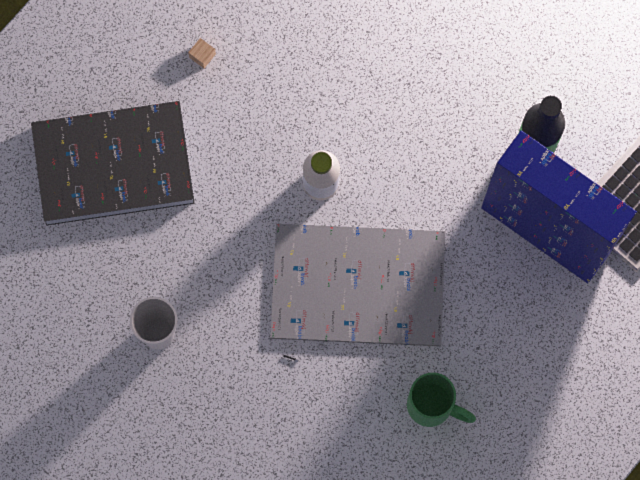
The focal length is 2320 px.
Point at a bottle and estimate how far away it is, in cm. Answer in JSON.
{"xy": [545, 122], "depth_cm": 323.4}
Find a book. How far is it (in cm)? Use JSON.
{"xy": [112, 163], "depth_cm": 338.9}
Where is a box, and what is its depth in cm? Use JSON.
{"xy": [555, 207], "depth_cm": 313.7}
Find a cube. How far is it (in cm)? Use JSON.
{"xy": [202, 53], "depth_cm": 342.5}
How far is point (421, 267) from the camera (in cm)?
337.9
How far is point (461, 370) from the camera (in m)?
3.359
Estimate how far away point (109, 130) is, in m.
3.399
